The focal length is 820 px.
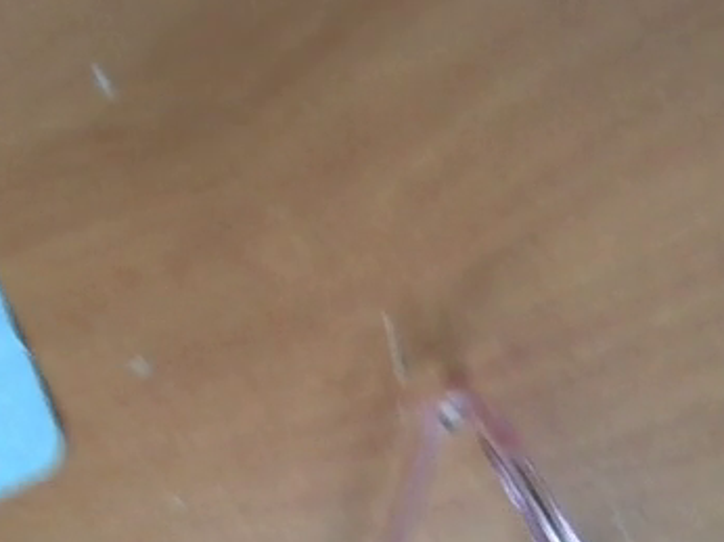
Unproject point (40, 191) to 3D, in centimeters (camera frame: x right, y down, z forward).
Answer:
(-7.8, -1.9, 19.2)

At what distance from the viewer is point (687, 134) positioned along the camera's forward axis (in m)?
0.20

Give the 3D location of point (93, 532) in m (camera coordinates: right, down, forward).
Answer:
(-0.067, 0.065, 0.195)

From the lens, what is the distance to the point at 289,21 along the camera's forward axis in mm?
192

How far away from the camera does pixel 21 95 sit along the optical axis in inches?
7.54

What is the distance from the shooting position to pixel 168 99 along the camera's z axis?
19.2cm

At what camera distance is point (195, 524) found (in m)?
0.20

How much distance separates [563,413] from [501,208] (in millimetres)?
50

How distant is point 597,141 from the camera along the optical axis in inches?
7.65

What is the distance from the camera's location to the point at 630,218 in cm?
19.5

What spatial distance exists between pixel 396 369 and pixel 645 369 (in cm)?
5.7

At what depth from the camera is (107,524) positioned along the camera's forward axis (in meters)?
0.20

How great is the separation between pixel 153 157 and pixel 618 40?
109mm

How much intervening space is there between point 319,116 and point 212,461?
0.09m

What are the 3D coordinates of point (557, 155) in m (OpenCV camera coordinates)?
(0.044, -0.026, 0.194)

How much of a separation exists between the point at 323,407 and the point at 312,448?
0.035 feet

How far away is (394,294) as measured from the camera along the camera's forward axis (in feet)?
0.64

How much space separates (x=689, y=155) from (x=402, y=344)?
76mm
